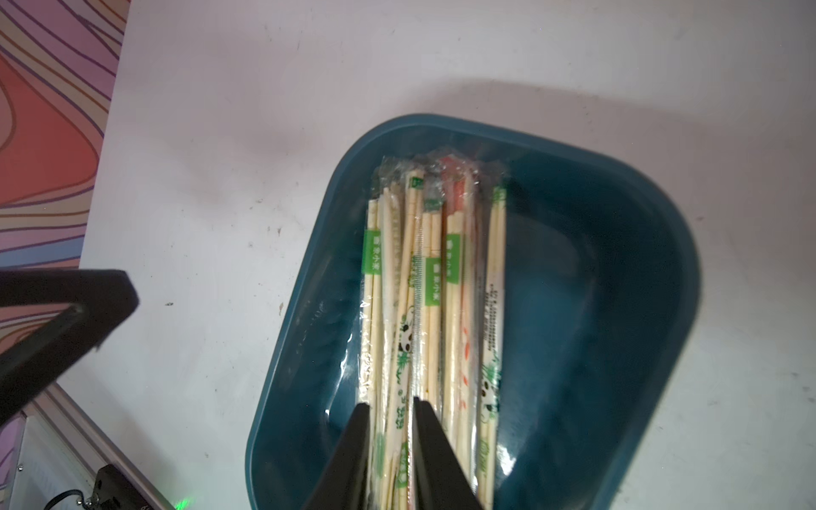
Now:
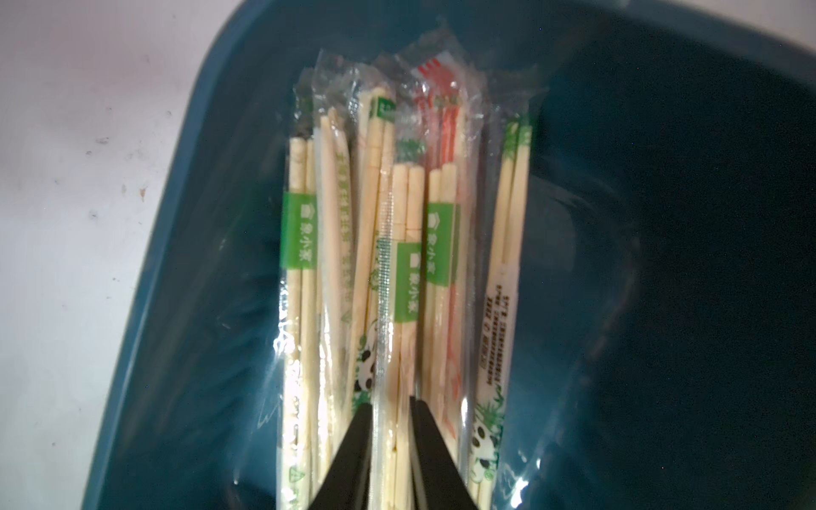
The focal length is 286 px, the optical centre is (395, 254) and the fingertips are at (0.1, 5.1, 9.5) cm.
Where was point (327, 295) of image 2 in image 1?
[385, 290]
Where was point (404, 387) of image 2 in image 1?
[432, 348]
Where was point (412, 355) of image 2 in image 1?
[437, 328]
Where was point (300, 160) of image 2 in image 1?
[373, 212]
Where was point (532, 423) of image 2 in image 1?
[529, 388]
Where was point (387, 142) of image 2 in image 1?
[419, 201]
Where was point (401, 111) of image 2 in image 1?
[429, 182]
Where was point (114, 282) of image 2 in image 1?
[259, 286]
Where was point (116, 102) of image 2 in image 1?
[267, 177]
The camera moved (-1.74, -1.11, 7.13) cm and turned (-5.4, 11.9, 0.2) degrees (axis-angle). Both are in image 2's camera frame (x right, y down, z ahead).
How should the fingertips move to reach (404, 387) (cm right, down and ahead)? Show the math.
Same point in image 1: (432, 348)
Lens distortion: small
Corrected for the turn = (432, 348) rotated by (5.4, -11.9, -0.2) degrees = (372, 318)
Shift in y = 318 - 387 = -69 px
Pixels from centre = 318 - 254 = 64 px
Depth = (focal length × move down - pixels from centre × move ahead) / shift = (286 × (-1.11) - 64 × 7.13) / (-69) = (-317.46 - 456.32) / (-69) = -773.78 / (-69) = 11.2 cm
Right of the camera ≈ 0.4 cm
Down from the camera ≈ 4.9 cm
Offset = (right, down, depth) - fingertips = (0.4, 4.9, 11.2) - (0.1, 5.1, 9.5) = (0.3, -0.2, 1.7) cm
Between the fingers? no
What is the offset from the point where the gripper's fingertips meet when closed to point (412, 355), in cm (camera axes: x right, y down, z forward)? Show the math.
Same point in image 1: (437, 328)
Lens distortion: small
Corrected for the turn = (437, 328) rotated by (5.4, -11.9, -0.2) degrees = (377, 299)
Shift in y = 299 - 355 = -56 px
Pixels from centre = 299 - 254 = 45 px
Depth = (focal length × move down - pixels from centre × move ahead) / shift = (286 × (-1.11) - 45 × 7.13) / (-56) = (-317.46 - 320.85) / (-56) = -638.31 / (-56) = 11.4 cm
Right of the camera ≈ 0.7 cm
Down from the camera ≈ 3.7 cm
Offset = (right, down, depth) - fingertips = (0.7, 3.7, 11.4) - (0.1, 5.1, 9.5) = (0.6, -1.4, 1.9) cm
Between the fingers? no
